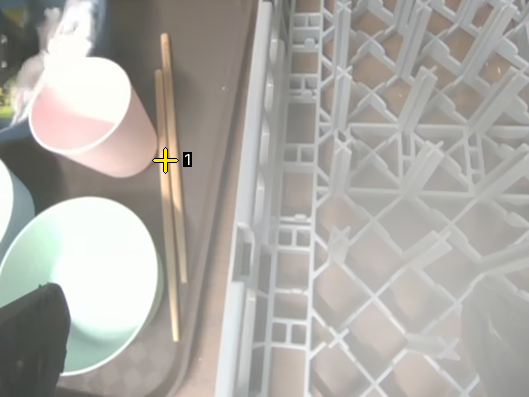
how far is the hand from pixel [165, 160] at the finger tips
Distance is 26.7 centimetres.
